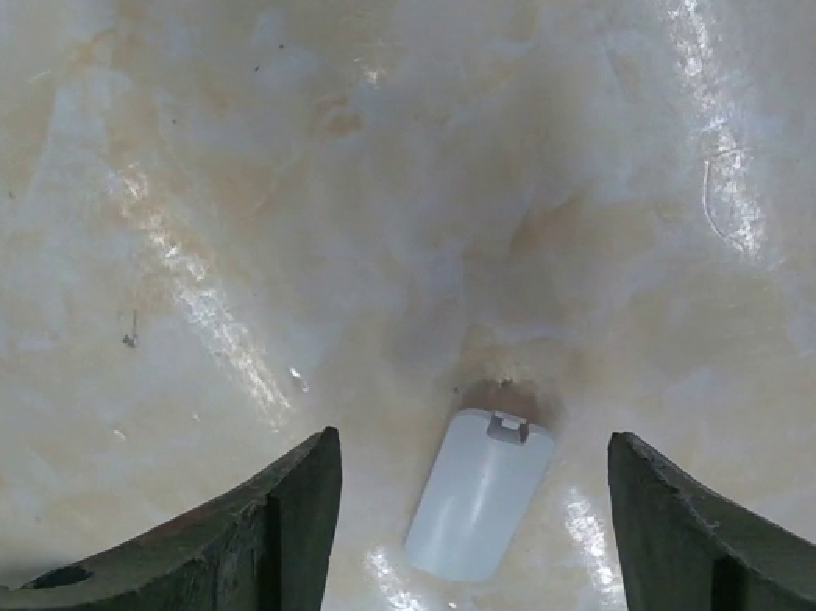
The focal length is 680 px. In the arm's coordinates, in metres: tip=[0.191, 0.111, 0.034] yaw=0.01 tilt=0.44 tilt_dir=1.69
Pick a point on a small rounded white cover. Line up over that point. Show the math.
Small rounded white cover: at (479, 494)
Spot straight below the gripper: (479, 394)
Error right in the picture ~ 0.001 m
Error up in the picture ~ -0.028 m
Picture right, in the arm's axes = (cos(yaw), sin(yaw)) = (cos(0.01), sin(0.01)) = (1.000, 0.010)
Picture up, in the arm's axes = (-sin(yaw), cos(yaw)) = (-0.010, 1.000)
Move = error right * picture right + error up * picture up = 0.001 * (1.000, 0.010) + (-0.028) * (-0.010, 1.000) = (0.001, -0.028) m
Target = tip + move = (0.191, 0.111) + (0.001, -0.028) = (0.192, 0.083) m
Length of the move = sqrt(0.001**2 + (-0.028)**2) = 0.028 m
Lined up before the move (within 0.02 m)? 0.028 >= 0.02, so no
